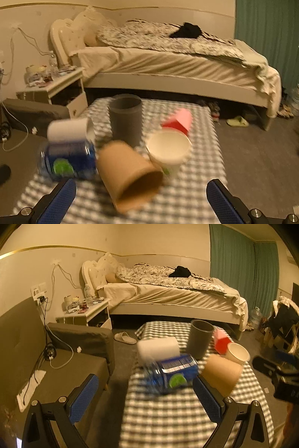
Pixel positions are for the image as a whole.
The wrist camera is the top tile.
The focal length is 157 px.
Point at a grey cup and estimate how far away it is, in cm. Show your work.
Pixel: (125, 117)
Edge pixels: (109, 120), (142, 120)
Size in the image = 142 − 109 = 33 px
True size ≈ 6.5 cm
Distance from the camera = focal length × true size ÷ size in the image = 157 × 6.5 ÷ 33 = 30.9 cm
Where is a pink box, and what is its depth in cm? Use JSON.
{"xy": [179, 120], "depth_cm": 32.2}
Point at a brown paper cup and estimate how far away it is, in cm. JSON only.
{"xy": [132, 176], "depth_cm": 18.9}
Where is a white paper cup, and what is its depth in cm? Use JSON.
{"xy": [169, 150], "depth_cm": 24.5}
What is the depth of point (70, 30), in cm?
120.2
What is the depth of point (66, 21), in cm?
113.4
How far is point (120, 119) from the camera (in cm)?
29.7
